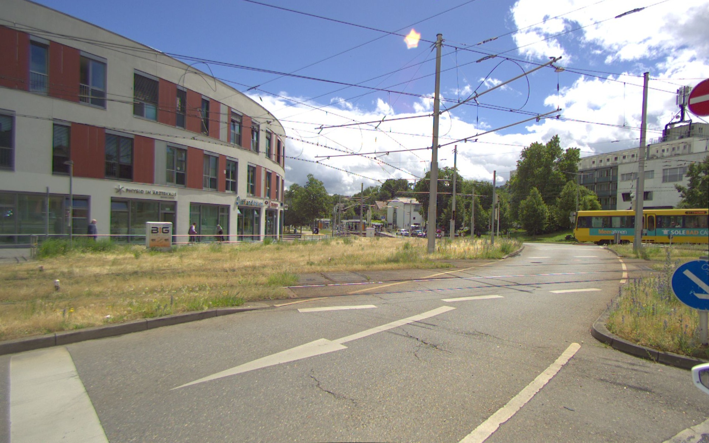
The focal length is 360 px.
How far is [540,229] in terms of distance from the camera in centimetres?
7127

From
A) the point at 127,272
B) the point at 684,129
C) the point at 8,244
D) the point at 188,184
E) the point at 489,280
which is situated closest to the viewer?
the point at 489,280

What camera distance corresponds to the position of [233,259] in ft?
43.6

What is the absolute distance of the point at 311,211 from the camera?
4730 centimetres

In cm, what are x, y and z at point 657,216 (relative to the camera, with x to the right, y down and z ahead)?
(2860, -69, 3465)

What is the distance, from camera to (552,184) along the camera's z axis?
239ft

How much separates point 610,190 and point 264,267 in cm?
8972

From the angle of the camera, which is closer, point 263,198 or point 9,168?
point 9,168

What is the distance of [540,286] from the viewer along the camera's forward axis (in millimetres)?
9198

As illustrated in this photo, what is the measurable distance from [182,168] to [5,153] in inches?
376

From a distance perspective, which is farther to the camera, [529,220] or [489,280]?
[529,220]

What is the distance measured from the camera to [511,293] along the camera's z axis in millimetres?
8215

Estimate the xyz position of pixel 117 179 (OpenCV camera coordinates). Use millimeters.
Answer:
(-14838, -2665, 22492)

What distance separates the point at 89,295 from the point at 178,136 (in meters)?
20.7

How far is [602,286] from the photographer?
9130mm

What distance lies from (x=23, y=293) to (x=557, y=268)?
14.8 m

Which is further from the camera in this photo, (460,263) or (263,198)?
(263,198)

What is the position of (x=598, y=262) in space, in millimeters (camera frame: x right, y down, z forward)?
(9911, 1501, 14951)

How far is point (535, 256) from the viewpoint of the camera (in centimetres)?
1737

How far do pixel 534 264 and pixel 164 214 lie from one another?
2429cm

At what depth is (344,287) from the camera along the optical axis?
8.68 m

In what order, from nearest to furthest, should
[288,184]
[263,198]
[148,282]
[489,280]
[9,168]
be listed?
[148,282]
[489,280]
[9,168]
[263,198]
[288,184]

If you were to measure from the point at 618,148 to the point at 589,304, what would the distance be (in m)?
89.5
